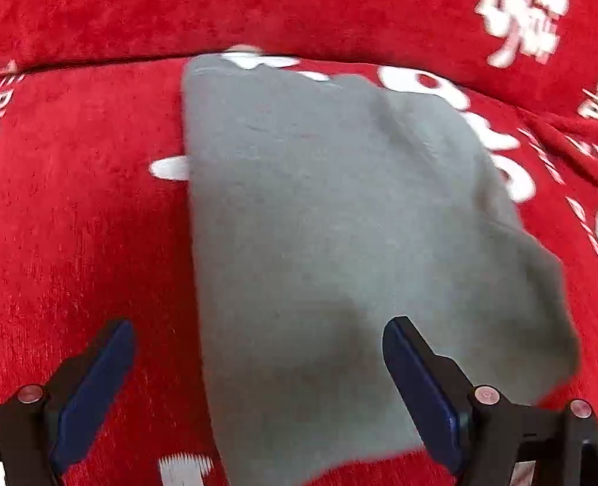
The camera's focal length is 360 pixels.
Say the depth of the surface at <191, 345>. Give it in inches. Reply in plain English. The camera is separated from the surface at <191, 345> by 6.6 in.
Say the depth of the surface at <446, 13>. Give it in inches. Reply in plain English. The camera is separated from the surface at <446, 13> by 11.0 in.
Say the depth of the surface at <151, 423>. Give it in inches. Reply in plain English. The camera is separated from the surface at <151, 423> by 5.6 in.
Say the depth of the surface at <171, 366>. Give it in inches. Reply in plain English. The camera is separated from the surface at <171, 366> by 6.3 in.
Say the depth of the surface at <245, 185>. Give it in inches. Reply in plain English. The camera is separated from the surface at <245, 185> by 7.0 in.
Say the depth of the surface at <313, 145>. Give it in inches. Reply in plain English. The camera is separated from the surface at <313, 145> by 7.9 in.
